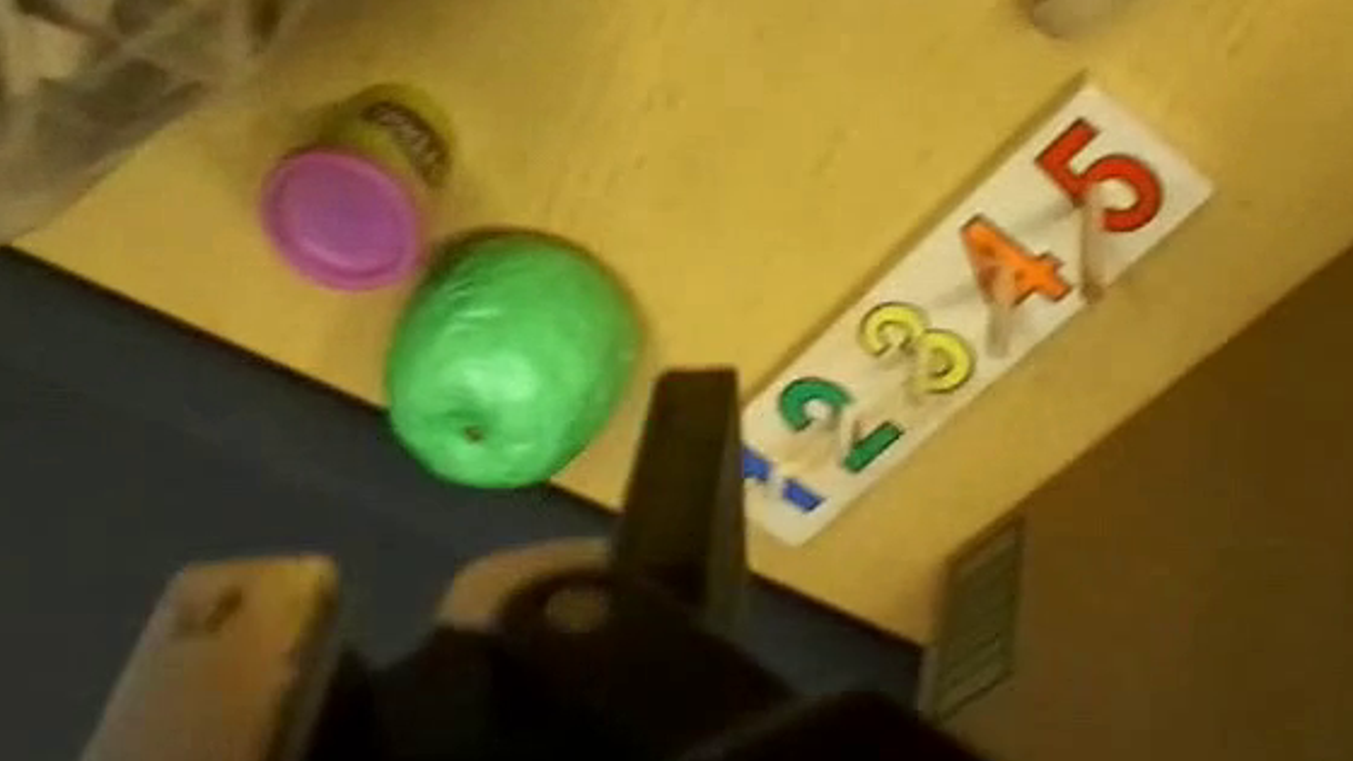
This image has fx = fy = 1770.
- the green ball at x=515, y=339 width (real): 7.2 cm
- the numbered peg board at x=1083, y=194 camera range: 53.9 cm
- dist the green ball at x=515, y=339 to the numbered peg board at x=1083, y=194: 18.0 cm
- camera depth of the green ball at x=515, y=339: 54.5 cm
